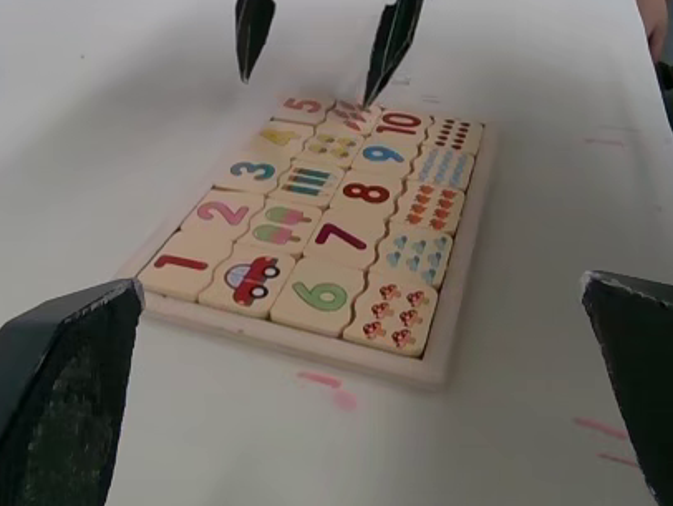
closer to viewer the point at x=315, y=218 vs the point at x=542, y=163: the point at x=315, y=218
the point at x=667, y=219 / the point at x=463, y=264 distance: 10.8 centimeters
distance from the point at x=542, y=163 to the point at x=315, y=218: 13.0 centimeters
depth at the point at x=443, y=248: 27.0 centimeters
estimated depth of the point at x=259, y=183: 30.2 centimeters
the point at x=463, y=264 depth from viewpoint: 26.4 centimeters
